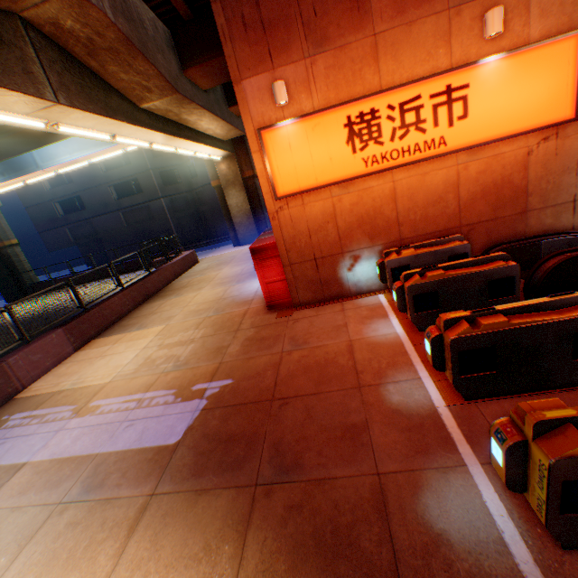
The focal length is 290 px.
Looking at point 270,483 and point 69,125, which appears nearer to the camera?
point 270,483

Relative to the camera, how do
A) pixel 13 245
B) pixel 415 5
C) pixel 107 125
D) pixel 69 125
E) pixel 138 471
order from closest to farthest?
pixel 138 471 → pixel 415 5 → pixel 69 125 → pixel 107 125 → pixel 13 245

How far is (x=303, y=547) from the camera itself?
291cm

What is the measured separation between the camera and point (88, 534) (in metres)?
3.63

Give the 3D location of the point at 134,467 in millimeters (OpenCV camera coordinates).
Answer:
(-2385, 2746, 4449)

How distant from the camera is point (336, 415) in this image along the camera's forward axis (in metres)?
4.38

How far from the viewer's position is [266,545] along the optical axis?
3.02 metres

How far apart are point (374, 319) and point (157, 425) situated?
4.96 m

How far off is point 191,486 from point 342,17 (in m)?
8.98

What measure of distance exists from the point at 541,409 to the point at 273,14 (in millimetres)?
8182

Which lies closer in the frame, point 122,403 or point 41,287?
point 122,403

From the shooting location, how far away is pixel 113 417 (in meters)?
5.78

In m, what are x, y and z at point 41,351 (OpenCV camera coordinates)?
(-7.43, 1.88, 8.66)

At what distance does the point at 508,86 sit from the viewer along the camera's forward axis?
6.09 m

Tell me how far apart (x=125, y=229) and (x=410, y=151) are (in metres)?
35.3

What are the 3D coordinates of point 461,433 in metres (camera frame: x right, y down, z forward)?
(2.16, 1.81, 3.61)

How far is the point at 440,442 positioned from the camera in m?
3.58

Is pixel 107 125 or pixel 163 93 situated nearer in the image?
pixel 107 125

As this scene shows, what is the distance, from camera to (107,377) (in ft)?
24.4

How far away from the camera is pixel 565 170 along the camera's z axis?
264 inches

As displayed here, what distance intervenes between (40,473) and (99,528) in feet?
6.98

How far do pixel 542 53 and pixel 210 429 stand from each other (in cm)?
963

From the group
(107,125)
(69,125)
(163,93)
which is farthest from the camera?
(163,93)
